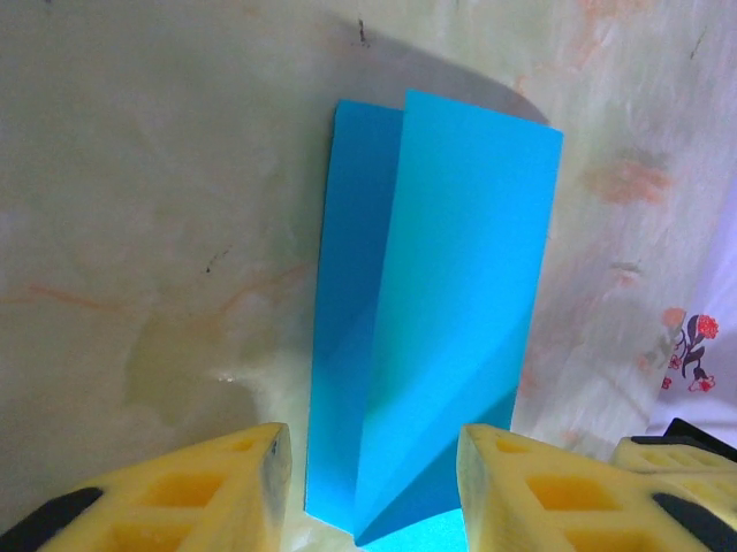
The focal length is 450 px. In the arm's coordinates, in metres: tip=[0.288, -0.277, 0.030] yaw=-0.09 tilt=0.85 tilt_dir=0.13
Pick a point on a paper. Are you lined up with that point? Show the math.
Paper: at (443, 299)
Going straight down, the gripper lands at: (362, 410)
Gap right in the image ~ 0.025 m
Gap up in the image ~ 0.019 m
Image right, in the arm's axes = (cos(yaw), sin(yaw)) = (cos(-0.09), sin(-0.09)) = (0.996, -0.090)
Image up, in the arm's axes = (-sin(yaw), cos(yaw)) = (0.090, 0.996)
Move = gap right * image right + gap up * image up = 0.025 * (0.996, -0.090) + 0.019 * (0.090, 0.996) = (0.027, 0.017) m
Goal = tip + move = (0.288, -0.277) + (0.027, 0.017) = (0.315, -0.260) m
Distance to move = sqrt(0.027**2 + 0.017**2) = 0.032 m
Lined up (within 0.02 m)? 0.032 >= 0.02, so no
